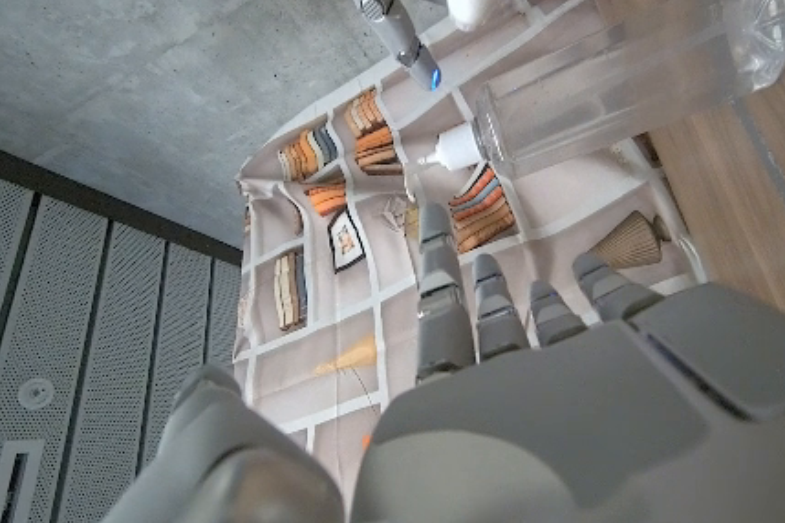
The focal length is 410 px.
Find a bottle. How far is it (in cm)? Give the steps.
Location: (696, 53)
Endpoints: (588, 38), (632, 136)
Apparent size = sqrt((632 - 588)**2 + (136 - 38)**2) = 107 px
Real size ~ 6.8 cm
Depth = focal length * real size / apparent size = 410 * 6.8 / 107 = 26.1 cm
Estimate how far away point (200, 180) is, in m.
1.391
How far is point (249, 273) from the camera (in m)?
0.921
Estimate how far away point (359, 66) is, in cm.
109.6
